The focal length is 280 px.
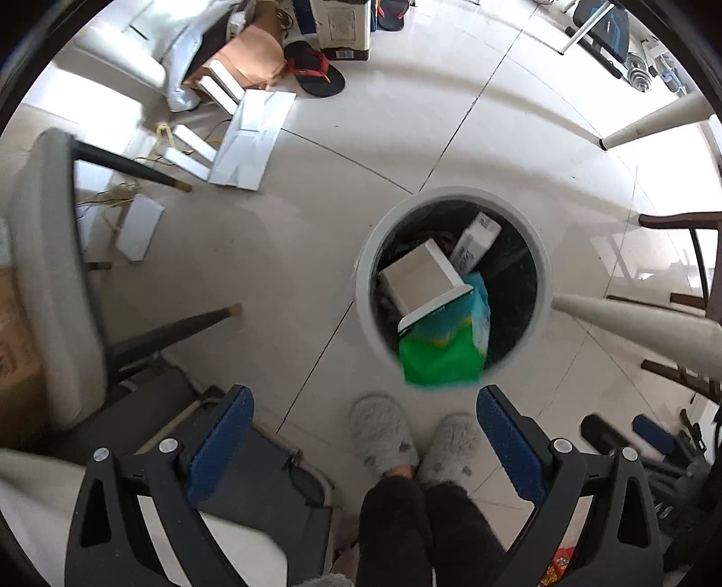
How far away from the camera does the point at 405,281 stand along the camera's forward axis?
0.325 meters

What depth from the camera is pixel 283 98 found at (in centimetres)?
49.5

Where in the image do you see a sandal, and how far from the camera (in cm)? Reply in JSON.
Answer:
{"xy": [316, 75], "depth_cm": 47.2}

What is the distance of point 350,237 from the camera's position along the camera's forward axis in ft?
1.829

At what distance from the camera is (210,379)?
605 millimetres

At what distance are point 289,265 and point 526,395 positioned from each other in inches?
26.36

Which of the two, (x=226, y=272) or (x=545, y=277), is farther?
(x=226, y=272)

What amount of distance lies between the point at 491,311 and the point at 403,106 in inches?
19.47

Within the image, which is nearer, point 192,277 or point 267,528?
point 267,528

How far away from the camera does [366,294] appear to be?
0.304 meters

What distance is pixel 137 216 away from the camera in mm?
522

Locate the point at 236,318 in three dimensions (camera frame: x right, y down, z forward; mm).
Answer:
(-286, 32, 583)

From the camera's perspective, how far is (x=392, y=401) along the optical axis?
0.603 metres

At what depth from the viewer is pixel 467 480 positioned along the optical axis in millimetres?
641

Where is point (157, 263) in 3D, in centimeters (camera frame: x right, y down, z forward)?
(-53.0, -10.7, 56.6)

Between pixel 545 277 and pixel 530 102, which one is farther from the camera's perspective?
pixel 530 102

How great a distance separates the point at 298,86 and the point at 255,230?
383 mm

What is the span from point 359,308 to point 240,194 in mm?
443
